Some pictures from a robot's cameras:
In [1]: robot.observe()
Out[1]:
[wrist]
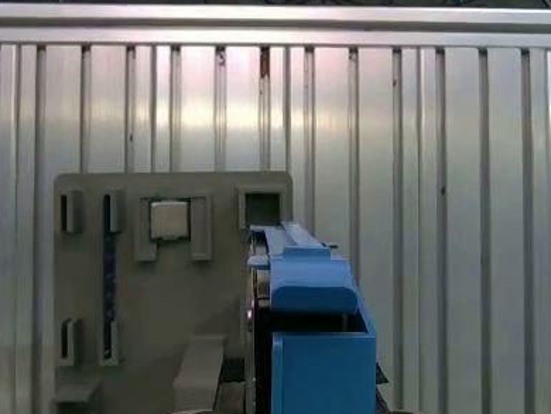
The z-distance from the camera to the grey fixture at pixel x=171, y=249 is 19.2 inches.
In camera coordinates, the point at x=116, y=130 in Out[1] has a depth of 19.4 inches.
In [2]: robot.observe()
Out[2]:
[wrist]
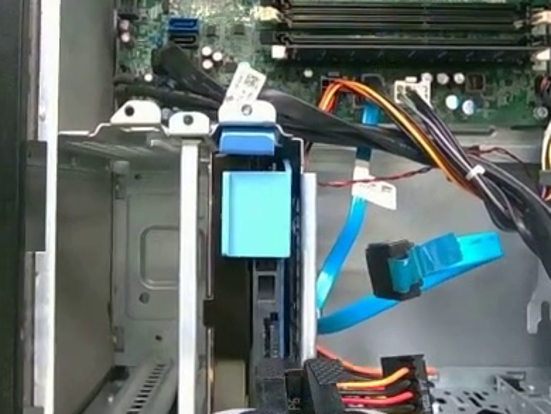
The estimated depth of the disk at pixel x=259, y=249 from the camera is 6.8 inches.
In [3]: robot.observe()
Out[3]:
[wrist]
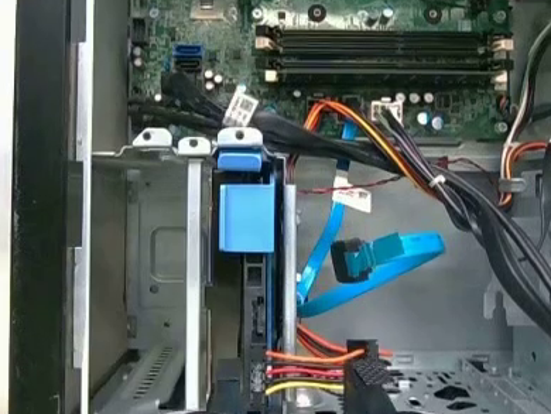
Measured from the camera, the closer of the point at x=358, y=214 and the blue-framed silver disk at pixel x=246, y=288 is the blue-framed silver disk at pixel x=246, y=288.
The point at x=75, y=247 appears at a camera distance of 8.1 inches.
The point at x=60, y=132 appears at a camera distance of 7.8 inches.
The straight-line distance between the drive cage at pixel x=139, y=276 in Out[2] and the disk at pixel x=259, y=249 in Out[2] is 6.8 inches.
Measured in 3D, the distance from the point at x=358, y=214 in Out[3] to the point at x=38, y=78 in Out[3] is 9.2 inches.
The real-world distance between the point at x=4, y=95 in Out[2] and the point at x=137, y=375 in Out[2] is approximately 7.3 inches.
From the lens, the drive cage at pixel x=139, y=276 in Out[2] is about 12.8 inches away.
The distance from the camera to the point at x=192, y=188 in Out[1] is 19.1 inches.
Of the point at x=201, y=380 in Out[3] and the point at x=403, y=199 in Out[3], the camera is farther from the point at x=403, y=199 in Out[3].
